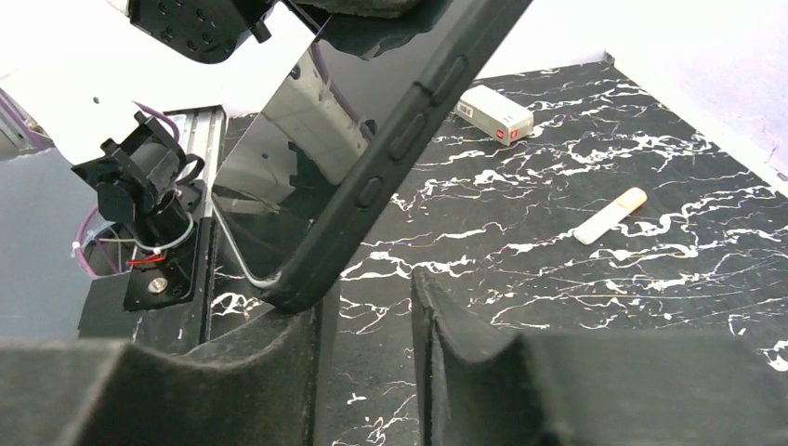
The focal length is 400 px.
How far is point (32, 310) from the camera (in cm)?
42.0
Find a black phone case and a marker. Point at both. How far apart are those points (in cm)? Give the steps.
Black phone case: pixel (313, 268), depth: about 8.7 cm
Marker: pixel (630, 200), depth: about 48.2 cm
Difference in the image plane: about 30.4 cm
Depth difference = 48.2 - 8.7 = 39.5 cm
Distance = sqrt(difference in the image plane^2 + depth difference^2) = sqrt(30.4^2 + 39.5^2) = 49.8 cm
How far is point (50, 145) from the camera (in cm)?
62.5
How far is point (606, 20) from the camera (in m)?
0.747
